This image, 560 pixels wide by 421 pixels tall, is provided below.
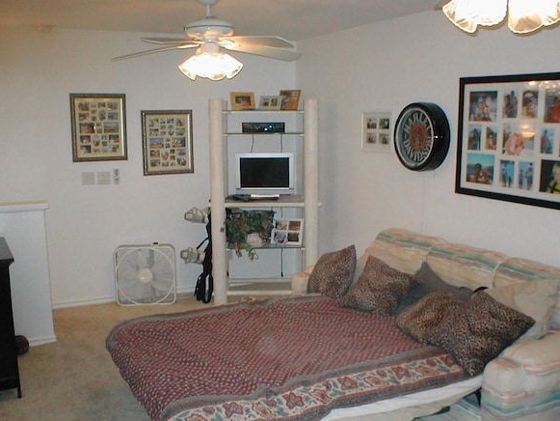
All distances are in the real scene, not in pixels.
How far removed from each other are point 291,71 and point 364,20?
1.49 meters

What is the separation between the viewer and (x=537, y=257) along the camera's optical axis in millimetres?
3283

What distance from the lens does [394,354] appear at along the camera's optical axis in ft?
9.61

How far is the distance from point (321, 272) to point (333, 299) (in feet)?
0.79

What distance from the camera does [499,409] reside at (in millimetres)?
2657

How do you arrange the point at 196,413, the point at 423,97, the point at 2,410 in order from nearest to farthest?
1. the point at 196,413
2. the point at 2,410
3. the point at 423,97

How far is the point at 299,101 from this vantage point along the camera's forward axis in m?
5.39

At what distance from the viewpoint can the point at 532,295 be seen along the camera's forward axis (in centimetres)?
288

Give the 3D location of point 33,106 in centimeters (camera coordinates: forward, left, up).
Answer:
(486, 207, 87)

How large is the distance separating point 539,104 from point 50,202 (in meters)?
3.93

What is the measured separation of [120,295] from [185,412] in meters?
3.03

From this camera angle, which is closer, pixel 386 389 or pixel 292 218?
pixel 386 389

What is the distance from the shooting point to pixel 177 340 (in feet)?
10.3

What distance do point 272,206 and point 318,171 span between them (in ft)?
1.72

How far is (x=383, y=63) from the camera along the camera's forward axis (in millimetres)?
4445

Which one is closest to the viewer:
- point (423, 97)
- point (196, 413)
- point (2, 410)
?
point (196, 413)

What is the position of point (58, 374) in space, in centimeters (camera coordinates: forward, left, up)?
(387, 149, -110)

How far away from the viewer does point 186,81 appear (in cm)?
539

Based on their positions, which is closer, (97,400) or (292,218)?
(97,400)

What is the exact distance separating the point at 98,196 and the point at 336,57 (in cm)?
245

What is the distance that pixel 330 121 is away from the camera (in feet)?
17.1

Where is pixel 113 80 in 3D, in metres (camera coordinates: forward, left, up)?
(5.12, 1.47, 1.14)

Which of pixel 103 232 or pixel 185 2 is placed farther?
pixel 103 232
